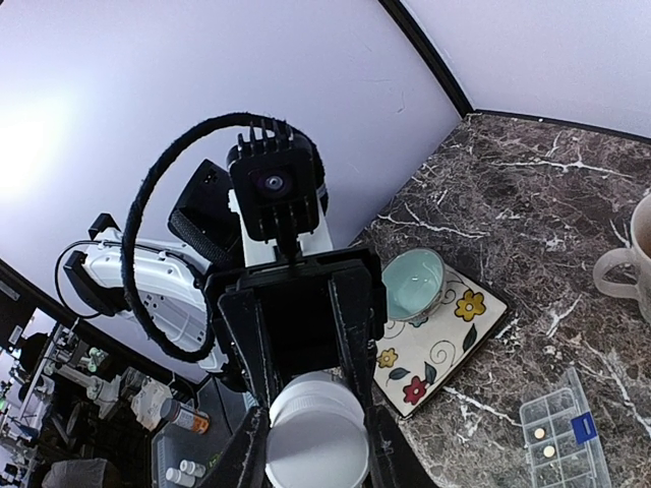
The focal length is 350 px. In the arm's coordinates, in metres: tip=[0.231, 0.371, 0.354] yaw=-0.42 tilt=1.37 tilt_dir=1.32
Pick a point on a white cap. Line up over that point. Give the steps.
White cap: pixel (317, 442)
Going straight down, the gripper lands at: (317, 421)
Offset right in the picture ≈ 0.008 m
Offset up in the picture ≈ -0.010 m
Picture right, in the arm's axes = (cos(yaw), sin(yaw)) = (cos(-0.42), sin(-0.42)) = (0.913, -0.408)
Picture up, in the arm's axes = (-sin(yaw), cos(yaw)) = (0.408, 0.913)
Move = offset right * picture right + offset up * picture up = 0.008 * (0.913, -0.408) + (-0.010) * (0.408, 0.913) = (0.003, -0.012) m
New position = tip + move = (0.231, 0.371) + (0.003, -0.012) = (0.234, 0.359) m
Length of the move = sqrt(0.003^2 + (-0.012)^2) = 0.012 m
Lined up to begin with (within 0.02 m)? 0.012 < 0.02, so yes
